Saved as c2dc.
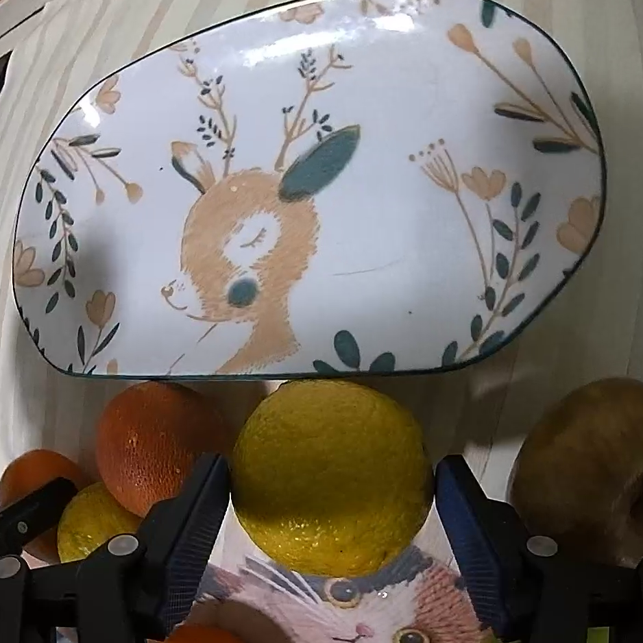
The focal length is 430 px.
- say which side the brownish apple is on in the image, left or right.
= right
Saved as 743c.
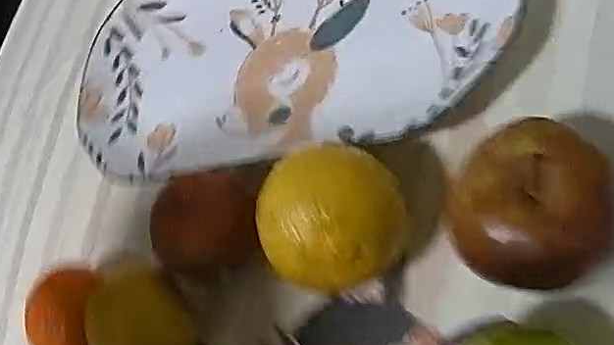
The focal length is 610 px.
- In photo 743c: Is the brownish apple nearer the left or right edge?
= right
